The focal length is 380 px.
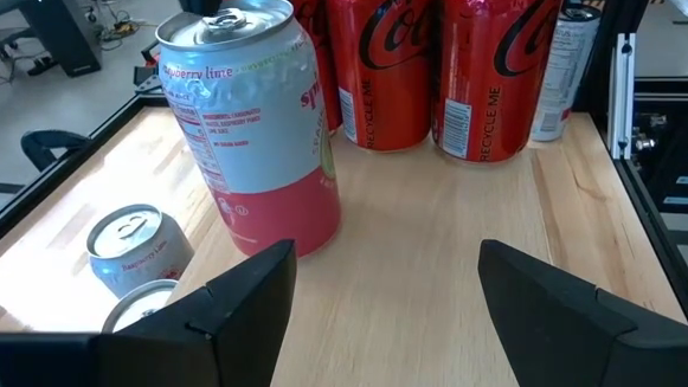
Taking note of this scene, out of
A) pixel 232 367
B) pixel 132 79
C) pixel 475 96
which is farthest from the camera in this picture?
pixel 132 79

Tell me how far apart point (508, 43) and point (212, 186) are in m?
0.162

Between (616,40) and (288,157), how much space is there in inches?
19.39

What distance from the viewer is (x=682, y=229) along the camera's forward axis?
4.495 ft

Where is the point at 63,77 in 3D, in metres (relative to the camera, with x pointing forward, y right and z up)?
(3.201, -2.307, 0.955)

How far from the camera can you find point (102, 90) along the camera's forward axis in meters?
2.935

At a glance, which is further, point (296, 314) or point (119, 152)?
point (119, 152)

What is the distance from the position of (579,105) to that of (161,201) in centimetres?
58.0

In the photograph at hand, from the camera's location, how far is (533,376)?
0.262 ft

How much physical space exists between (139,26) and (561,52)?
4221mm

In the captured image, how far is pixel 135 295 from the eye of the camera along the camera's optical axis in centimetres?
24.1

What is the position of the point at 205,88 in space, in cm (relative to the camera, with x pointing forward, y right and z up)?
(13.9, -5.0, 3.8)

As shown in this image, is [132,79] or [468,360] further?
[132,79]

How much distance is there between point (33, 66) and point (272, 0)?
13.856 feet

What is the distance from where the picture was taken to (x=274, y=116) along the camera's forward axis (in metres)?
0.149

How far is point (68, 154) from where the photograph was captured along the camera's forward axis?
0.574 metres

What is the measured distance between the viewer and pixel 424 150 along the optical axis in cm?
27.1

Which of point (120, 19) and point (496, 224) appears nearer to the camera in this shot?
point (496, 224)

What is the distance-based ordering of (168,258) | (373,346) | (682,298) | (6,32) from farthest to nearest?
(6,32) → (682,298) → (168,258) → (373,346)

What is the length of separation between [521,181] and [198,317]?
22.5 cm

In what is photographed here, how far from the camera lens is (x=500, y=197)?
0.232m

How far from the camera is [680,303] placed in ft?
1.042

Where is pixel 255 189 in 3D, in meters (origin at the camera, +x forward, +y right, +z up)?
(0.170, -0.039, 0.002)
